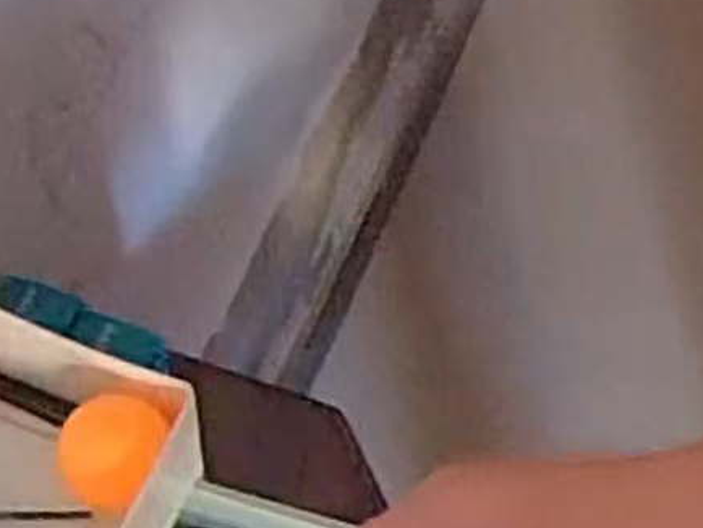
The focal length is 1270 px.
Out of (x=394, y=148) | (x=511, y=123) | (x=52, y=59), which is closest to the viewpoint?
(x=52, y=59)

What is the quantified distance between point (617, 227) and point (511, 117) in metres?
0.289

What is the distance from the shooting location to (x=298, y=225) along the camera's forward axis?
4.174 feet

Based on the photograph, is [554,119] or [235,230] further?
[554,119]

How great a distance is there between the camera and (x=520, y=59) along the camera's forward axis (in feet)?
6.547

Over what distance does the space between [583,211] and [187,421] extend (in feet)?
5.781

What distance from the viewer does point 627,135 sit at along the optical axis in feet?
6.935

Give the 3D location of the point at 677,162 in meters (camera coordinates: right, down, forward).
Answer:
(0.563, -0.175, 2.194)

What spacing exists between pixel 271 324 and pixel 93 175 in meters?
0.501

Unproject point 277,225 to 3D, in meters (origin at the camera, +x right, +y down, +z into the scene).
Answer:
(-0.071, -0.036, 1.211)

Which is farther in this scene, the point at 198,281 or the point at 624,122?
the point at 624,122

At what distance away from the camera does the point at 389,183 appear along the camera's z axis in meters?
1.649

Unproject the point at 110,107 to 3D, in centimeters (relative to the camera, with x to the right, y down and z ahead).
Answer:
(-14.4, -9.3, 75.6)

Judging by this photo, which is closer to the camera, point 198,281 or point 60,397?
point 60,397

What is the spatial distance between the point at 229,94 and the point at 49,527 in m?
0.599

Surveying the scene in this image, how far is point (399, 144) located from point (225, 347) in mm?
494

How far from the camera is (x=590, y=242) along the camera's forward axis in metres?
2.142

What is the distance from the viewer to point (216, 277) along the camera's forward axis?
1160 millimetres

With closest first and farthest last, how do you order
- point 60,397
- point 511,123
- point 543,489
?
point 543,489, point 60,397, point 511,123

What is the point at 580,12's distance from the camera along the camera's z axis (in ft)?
6.729

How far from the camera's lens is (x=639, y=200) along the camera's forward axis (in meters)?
2.150

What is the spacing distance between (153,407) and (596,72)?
174.0 cm

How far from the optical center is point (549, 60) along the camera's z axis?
2020 mm
